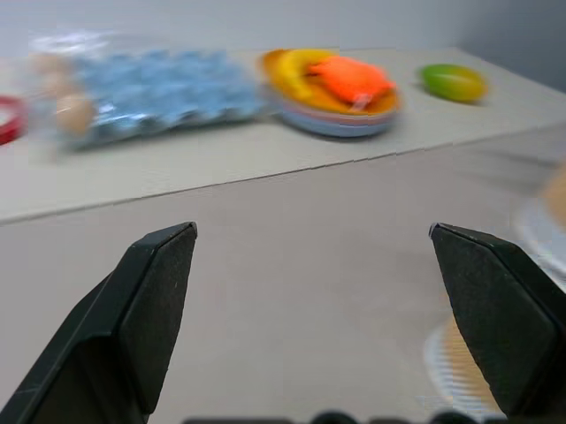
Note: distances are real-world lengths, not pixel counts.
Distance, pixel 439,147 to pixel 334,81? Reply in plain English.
Between pixel 439,147 and pixel 334,81, the distance is 159 mm.
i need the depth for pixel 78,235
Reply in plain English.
In this image, the depth of pixel 78,235 is roughly 268 mm.
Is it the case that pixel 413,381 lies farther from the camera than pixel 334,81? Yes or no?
no
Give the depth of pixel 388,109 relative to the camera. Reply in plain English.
The estimated depth of pixel 388,109 from the camera is 429 mm.
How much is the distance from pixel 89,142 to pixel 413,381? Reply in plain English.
A string stretched from pixel 89,142 to pixel 413,381 would measure 348 mm.
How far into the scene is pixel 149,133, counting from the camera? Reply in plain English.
From the lens, pixel 149,133 is about 396 mm away.
